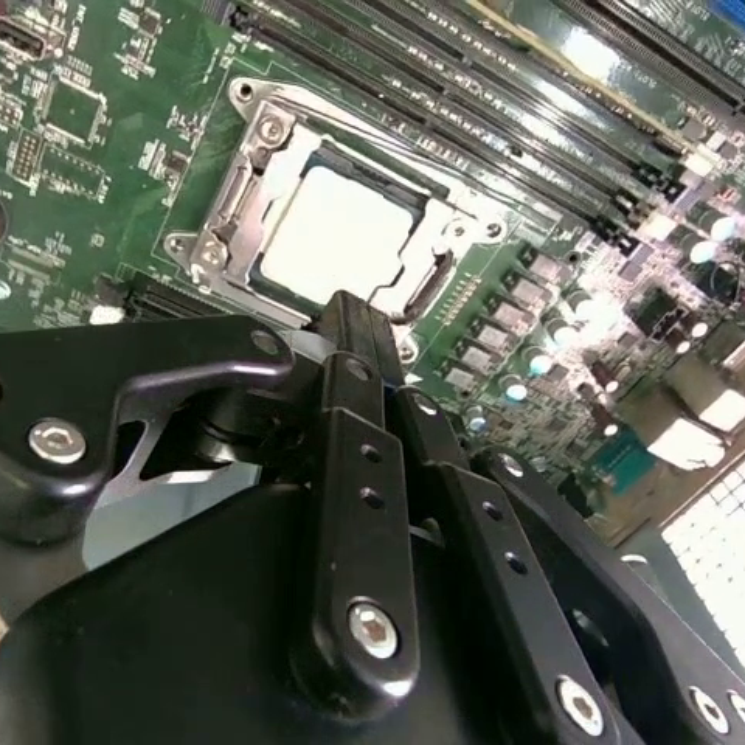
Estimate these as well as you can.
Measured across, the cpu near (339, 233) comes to four centimetres.
